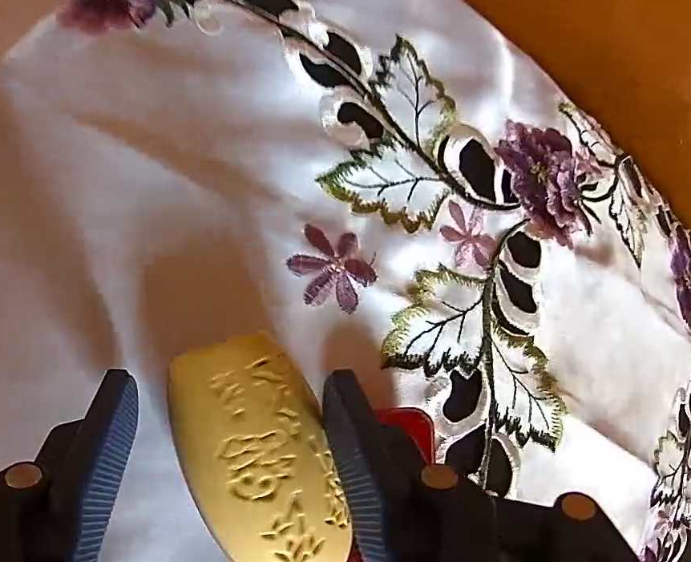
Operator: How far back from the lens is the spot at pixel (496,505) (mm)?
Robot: 83 mm
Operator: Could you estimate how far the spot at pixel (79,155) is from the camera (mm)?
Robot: 127 mm
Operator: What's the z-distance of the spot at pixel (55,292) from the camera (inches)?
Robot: 4.6 in
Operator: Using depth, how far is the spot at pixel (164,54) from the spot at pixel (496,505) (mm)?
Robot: 163 mm
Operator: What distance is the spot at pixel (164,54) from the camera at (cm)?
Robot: 14.9 cm
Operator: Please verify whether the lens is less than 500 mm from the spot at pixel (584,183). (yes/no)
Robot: Yes
